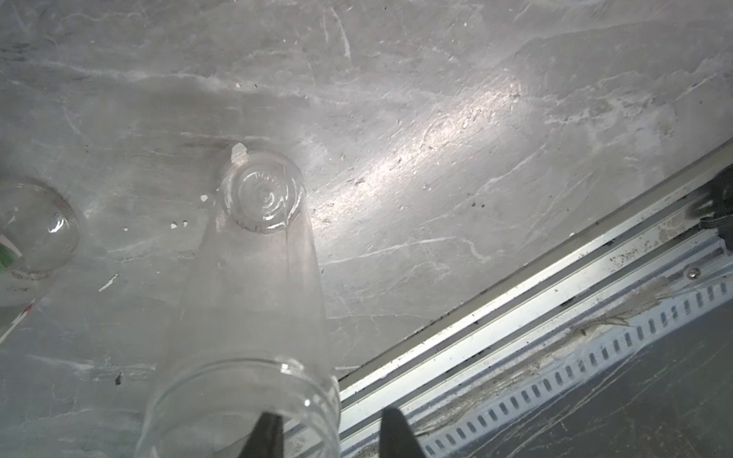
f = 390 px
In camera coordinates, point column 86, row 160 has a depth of 8.6 inches.
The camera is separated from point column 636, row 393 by 15.7 inches.
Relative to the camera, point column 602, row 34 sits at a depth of 9.7 inches.
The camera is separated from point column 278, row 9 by 8.1 inches.
